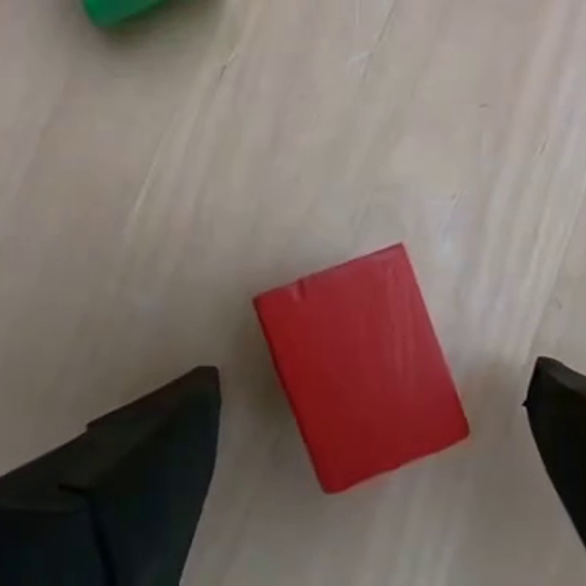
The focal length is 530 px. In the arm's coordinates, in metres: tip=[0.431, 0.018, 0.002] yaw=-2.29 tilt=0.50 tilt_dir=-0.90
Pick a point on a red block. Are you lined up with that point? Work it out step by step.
Red block: at (360, 365)
Where the gripper would land: (377, 386)
Gap right in the image ~ -0.006 m
Gap up in the image ~ 0.004 m
Image right, in the arm's axes = (cos(yaw), sin(yaw)) = (cos(-2.29), sin(-2.29)) = (-0.659, -0.752)
Image up, in the arm's axes = (-sin(yaw), cos(yaw)) = (0.752, -0.659)
Move = gap right * image right + gap up * image up = -0.006 * (-0.659, -0.752) + 0.004 * (0.752, -0.659) = (0.007, 0.002) m
Goal = tip + move = (0.431, 0.018) + (0.007, 0.002) = (0.438, 0.020) m
Length of the move = sqrt(0.007**2 + 0.002**2) = 0.007 m
Lined up (within 0.02 m)? 0.007 < 0.02, so yes
